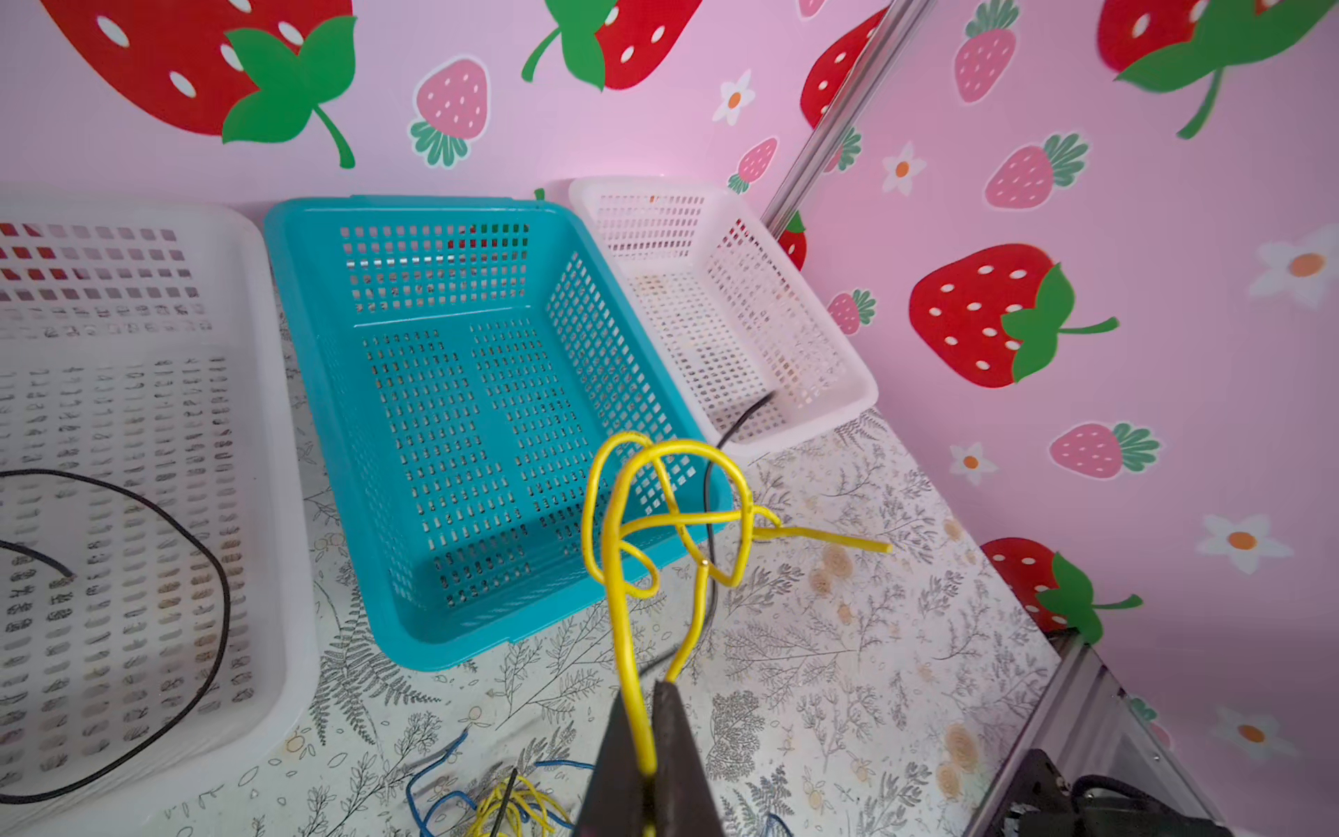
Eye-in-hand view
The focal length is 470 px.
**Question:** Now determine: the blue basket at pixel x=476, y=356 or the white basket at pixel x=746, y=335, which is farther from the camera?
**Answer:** the white basket

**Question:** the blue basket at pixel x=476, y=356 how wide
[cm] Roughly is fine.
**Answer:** 26 centimeters

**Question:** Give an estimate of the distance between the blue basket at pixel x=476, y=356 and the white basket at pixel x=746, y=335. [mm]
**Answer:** 355 millimeters

